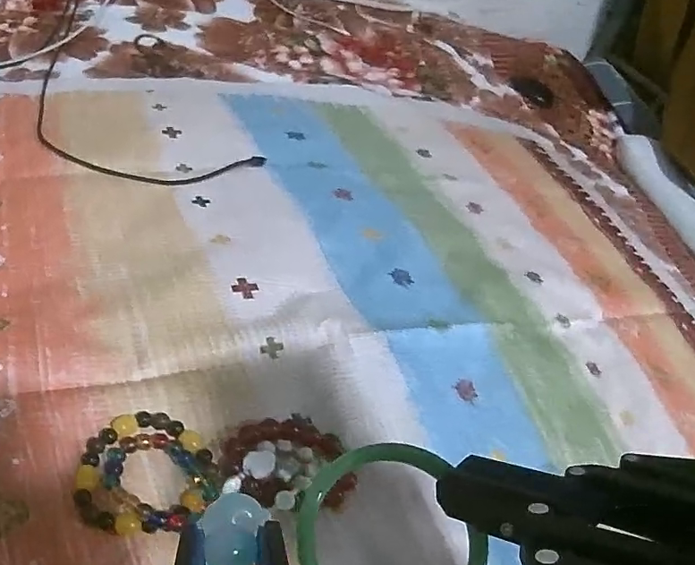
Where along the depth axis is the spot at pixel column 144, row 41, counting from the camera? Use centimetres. Roughly 68.6 centimetres.
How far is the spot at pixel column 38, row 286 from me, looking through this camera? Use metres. Roughly 0.337 metres.
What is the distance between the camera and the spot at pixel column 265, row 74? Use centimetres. Roughly 72.7 centimetres.
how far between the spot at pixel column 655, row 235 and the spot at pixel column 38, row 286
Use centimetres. Roughly 96.5 centimetres.
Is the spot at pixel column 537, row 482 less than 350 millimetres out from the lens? Yep.
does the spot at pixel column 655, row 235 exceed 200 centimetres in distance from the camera Nope.
